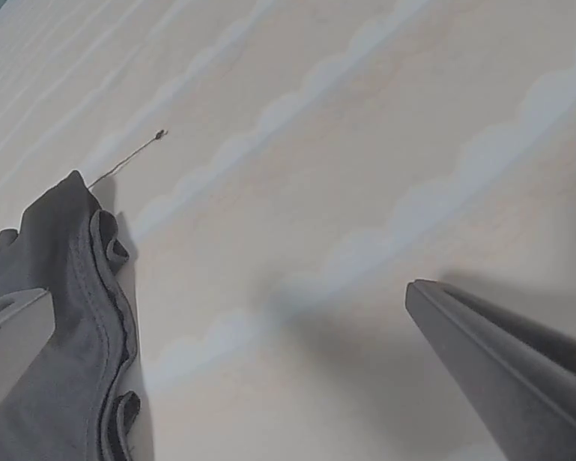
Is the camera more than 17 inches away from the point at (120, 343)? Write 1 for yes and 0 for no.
0
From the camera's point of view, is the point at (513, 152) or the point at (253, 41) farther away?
point at (253, 41)
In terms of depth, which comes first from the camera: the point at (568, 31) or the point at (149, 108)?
point at (568, 31)
